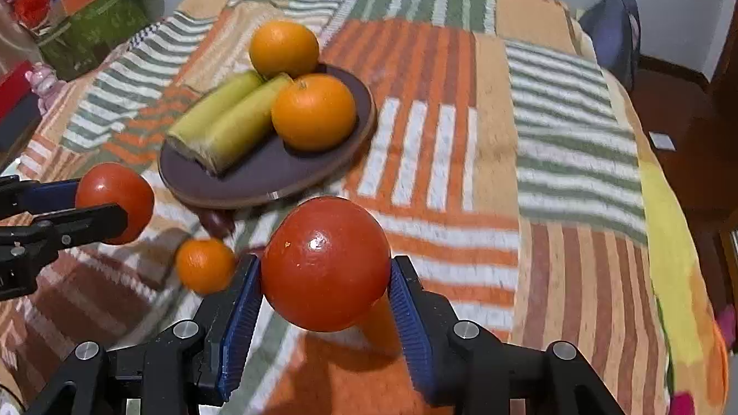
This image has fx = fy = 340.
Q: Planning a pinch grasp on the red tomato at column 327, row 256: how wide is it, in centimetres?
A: 4.5
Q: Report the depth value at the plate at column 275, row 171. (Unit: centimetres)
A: 25.8
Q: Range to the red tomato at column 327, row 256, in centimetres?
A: 10.2
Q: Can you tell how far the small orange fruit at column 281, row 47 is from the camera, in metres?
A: 0.286
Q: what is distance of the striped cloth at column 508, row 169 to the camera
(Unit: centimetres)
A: 22.6
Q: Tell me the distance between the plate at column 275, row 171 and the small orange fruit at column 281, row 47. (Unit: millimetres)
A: 116
